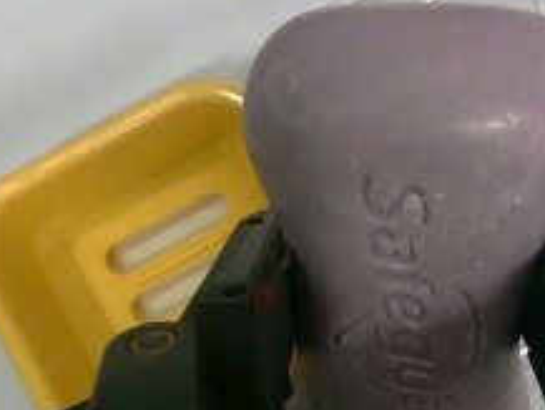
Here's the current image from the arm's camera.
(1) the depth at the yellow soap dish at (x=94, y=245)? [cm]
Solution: 17.7 centimeters
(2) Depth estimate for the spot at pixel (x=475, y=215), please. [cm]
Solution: 7.0 centimeters
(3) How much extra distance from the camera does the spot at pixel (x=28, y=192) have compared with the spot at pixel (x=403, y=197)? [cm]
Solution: 8.6 centimeters
